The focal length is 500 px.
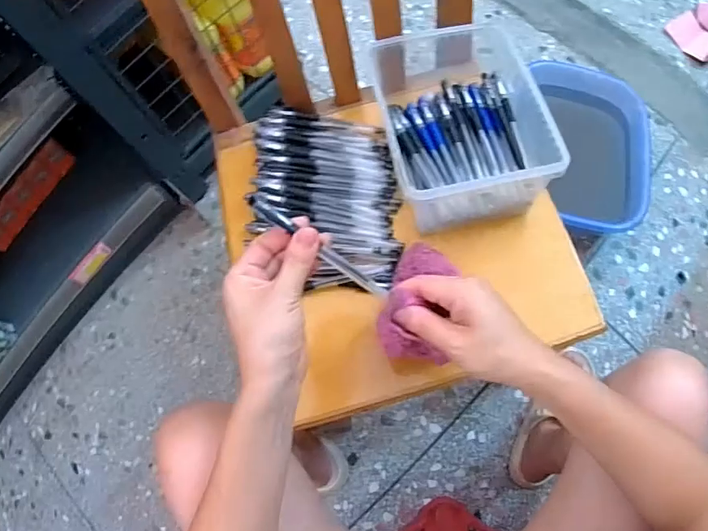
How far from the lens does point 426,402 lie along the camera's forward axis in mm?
850

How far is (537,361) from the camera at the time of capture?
13.48 inches

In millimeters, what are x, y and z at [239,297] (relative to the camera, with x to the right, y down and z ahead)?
(-82, 22, 350)

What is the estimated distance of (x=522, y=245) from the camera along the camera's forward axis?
53.0 centimetres

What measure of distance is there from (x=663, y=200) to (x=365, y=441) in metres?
0.780

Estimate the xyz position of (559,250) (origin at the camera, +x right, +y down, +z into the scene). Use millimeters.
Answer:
(222, -18, 507)

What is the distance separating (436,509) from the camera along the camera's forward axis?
72.5 cm

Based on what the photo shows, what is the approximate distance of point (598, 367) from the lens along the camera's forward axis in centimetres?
81.1

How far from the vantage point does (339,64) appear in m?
0.525

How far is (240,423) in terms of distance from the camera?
1.104ft

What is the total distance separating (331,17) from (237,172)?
0.208 m

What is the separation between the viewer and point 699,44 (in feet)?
3.189

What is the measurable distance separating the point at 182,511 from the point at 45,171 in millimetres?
770

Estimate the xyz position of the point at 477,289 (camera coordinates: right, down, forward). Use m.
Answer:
(0.089, 0.017, 0.353)

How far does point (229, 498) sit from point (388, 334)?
17.9 cm

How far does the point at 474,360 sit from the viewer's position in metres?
0.352
